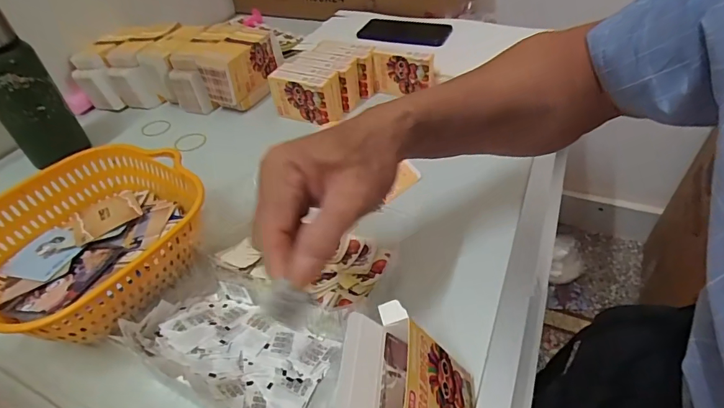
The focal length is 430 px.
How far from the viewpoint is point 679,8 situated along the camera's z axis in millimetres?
267

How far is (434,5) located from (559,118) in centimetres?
72.0

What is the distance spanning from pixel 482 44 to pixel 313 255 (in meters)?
0.665

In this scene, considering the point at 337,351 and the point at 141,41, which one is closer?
the point at 337,351

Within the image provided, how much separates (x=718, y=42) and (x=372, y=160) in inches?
7.74

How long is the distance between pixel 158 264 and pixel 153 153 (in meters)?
0.144

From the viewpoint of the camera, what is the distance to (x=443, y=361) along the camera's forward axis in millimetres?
294

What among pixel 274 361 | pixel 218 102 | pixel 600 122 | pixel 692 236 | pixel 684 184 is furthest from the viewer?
pixel 684 184

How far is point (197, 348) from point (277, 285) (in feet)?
0.482

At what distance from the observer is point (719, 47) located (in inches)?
8.99

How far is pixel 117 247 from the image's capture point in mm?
390

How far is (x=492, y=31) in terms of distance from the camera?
2.558ft

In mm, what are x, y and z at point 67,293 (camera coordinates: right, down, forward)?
(-244, 74, 354)

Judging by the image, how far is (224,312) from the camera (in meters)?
0.383

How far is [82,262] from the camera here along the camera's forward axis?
1.270ft

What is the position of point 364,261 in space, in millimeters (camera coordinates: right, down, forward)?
(2, 55, 407)

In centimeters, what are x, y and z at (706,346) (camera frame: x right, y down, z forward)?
(22.8, 9.4, 28.3)

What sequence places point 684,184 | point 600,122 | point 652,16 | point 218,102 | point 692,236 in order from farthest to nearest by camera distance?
point 684,184 → point 692,236 → point 218,102 → point 600,122 → point 652,16

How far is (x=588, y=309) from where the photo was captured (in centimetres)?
116.1

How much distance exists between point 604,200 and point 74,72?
1372 mm

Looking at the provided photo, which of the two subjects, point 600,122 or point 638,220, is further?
point 638,220

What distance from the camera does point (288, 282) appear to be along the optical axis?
0.243m

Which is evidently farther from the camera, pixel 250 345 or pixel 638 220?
pixel 638 220
